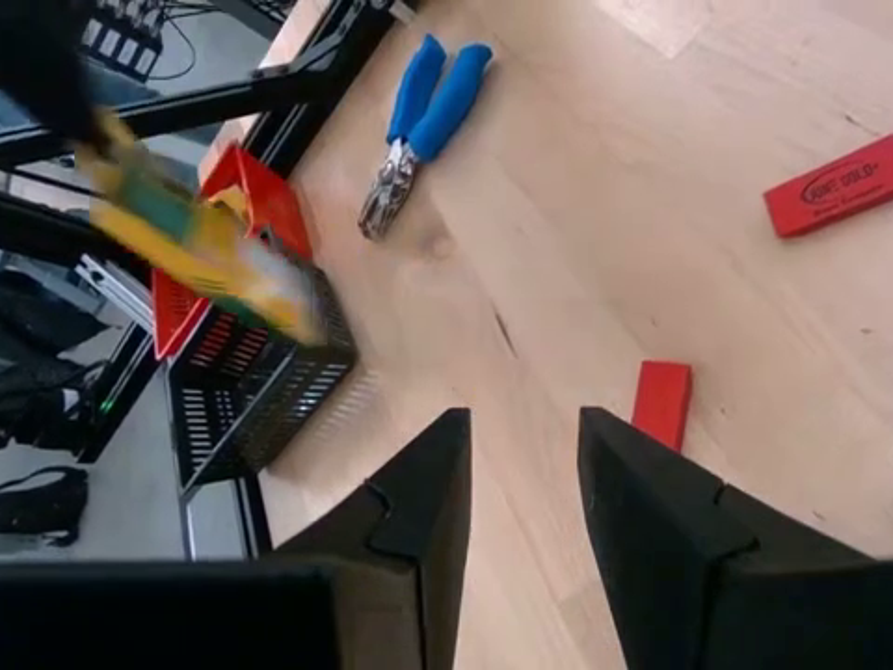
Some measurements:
Query: Give the horizontal offset in the image from the fingertips to the small red eraser at <882, 170>.
Result: Right by 12.9 centimeters.
Query: How much more forward travel do the fingers need to be level with the small red eraser at <882, 170>?
Result: 11.5 centimeters.
Query: What up/down adjustment of the end effector, in its own frame, centers it on the small red eraser at <882, 170>?
Result: Up by 3.6 centimeters.
